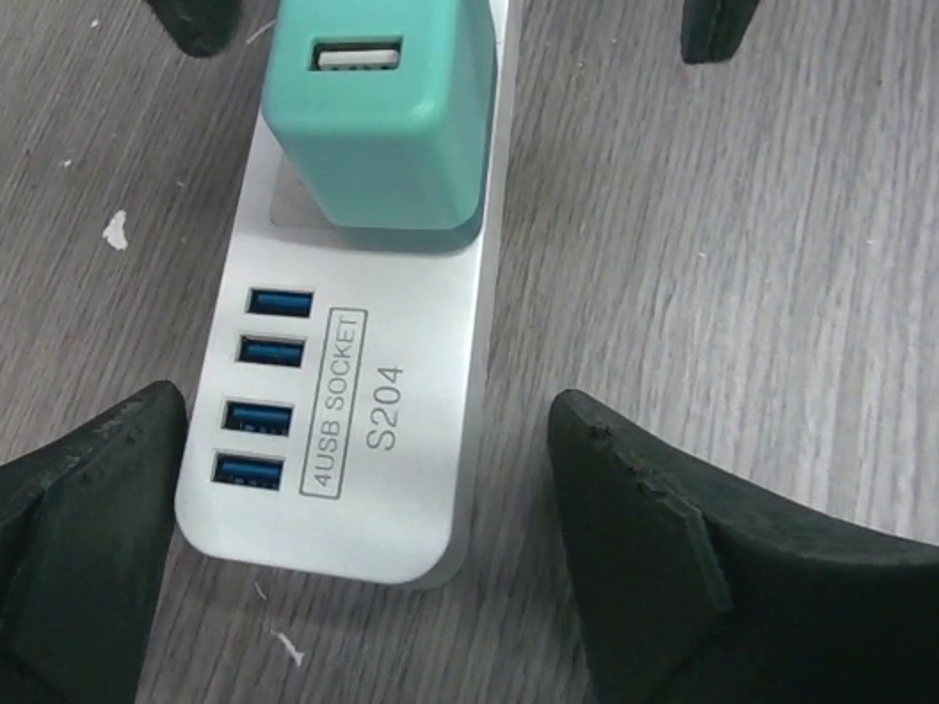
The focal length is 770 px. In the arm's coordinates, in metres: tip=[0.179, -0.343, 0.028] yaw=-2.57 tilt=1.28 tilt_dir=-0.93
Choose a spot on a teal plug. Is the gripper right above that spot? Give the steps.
Teal plug: at (377, 105)
Spot straight below the gripper: (367, 406)
Gap right in the picture: about 0.016 m
Gap up in the picture: about 0.021 m
Picture right, in the arm's axes = (cos(yaw), sin(yaw)) = (cos(-2.57), sin(-2.57)) = (-0.841, -0.541)
Picture up, in the arm's axes = (-sin(yaw), cos(yaw)) = (0.541, -0.841)
Move = gap right * picture right + gap up * picture up = 0.016 * (-0.841, -0.541) + 0.021 * (0.541, -0.841) = (-0.002, -0.026) m
Goal = tip + move = (0.179, -0.343) + (-0.002, -0.026) = (0.177, -0.369) m
Distance to move = sqrt((-0.002)^2 + (-0.026)^2) = 0.026 m
Lined up (within 0.02 m)? 0.026 >= 0.02, so no
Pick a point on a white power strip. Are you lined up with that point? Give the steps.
White power strip: at (326, 488)
Spot straight below the gripper: (367, 406)
Gap right in the picture: about -0.002 m
Gap up in the picture: about -0.019 m
Picture right, in the arm's axes = (cos(yaw), sin(yaw)) = (cos(-2.57), sin(-2.57)) = (-0.841, -0.541)
Picture up, in the arm's axes = (-sin(yaw), cos(yaw)) = (0.541, -0.841)
Move = gap right * picture right + gap up * picture up = -0.002 * (-0.841, -0.541) + (-0.019) * (0.541, -0.841) = (-0.009, 0.017) m
Goal = tip + move = (0.179, -0.343) + (-0.009, 0.017) = (0.170, -0.326) m
Distance to move = sqrt((-0.009)^2 + 0.017^2) = 0.019 m
Lined up (within 0.02 m)? 0.019 < 0.02, so yes
